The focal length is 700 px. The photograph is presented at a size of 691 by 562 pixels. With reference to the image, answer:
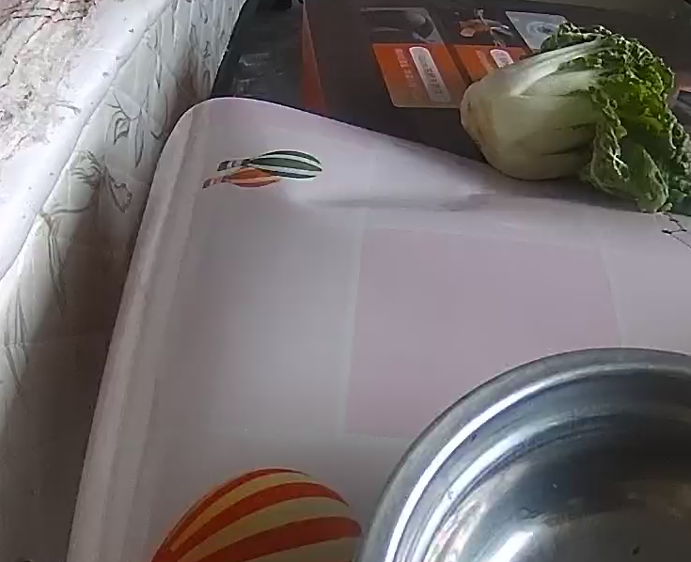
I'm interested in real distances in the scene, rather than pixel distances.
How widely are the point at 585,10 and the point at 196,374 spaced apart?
0.55m

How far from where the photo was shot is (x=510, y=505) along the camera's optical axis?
164mm

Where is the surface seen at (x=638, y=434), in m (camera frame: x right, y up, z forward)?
(0.076, -0.038, 0.167)

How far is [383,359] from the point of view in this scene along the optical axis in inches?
9.31

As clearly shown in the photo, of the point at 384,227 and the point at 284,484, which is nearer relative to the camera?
the point at 284,484

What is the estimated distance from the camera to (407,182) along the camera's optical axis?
333mm

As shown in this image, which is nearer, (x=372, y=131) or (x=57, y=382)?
(x=57, y=382)

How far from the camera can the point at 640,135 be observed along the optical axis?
0.34m

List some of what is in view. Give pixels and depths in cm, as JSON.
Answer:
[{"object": "dark printed box", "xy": [402, 54], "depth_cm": 50.5}, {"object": "pink-and-white table cover", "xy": [470, 281], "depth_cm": 26.1}, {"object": "mattress", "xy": [0, 169], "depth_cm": 27.1}]

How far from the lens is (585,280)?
0.859ft

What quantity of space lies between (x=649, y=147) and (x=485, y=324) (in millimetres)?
169

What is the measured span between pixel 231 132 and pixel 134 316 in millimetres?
127

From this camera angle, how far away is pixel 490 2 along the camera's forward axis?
595mm

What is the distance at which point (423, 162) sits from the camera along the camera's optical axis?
0.37 m

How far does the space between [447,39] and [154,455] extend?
42.4 cm

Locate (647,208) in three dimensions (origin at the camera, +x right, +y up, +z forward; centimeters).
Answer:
(14.9, 4.2, 32.9)

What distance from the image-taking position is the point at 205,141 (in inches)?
14.20

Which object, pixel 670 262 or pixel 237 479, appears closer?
pixel 237 479
